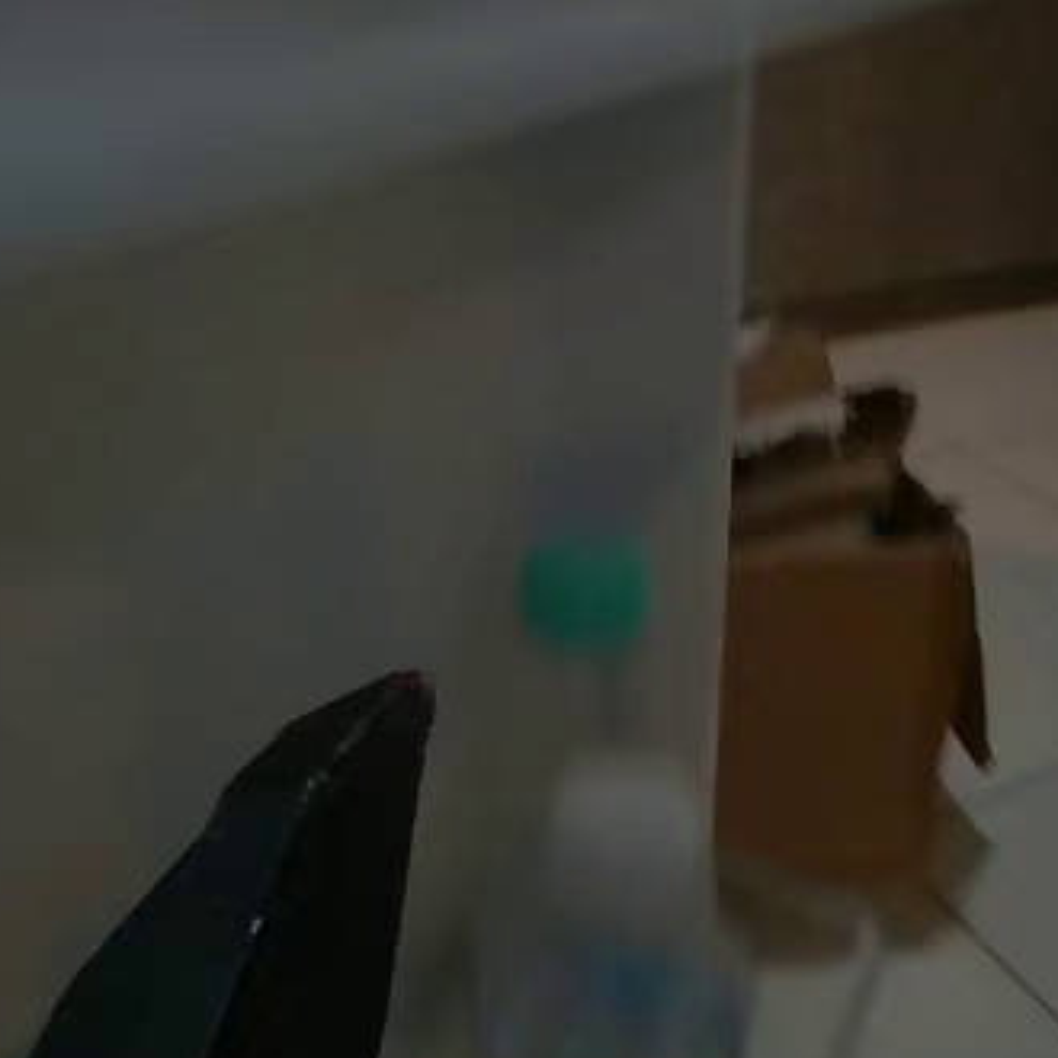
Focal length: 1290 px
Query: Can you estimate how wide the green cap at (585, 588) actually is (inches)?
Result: 1.2 inches
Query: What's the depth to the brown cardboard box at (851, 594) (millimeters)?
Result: 847 millimeters
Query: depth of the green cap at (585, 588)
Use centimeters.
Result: 29.9 centimeters
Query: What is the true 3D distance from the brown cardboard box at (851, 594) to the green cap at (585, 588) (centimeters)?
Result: 56.1 centimeters
